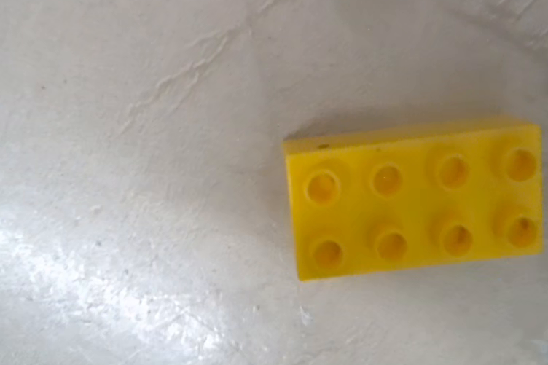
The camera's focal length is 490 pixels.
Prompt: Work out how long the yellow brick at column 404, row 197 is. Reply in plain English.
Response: Taking its longest dimension, the yellow brick at column 404, row 197 measures about 6.3 cm.

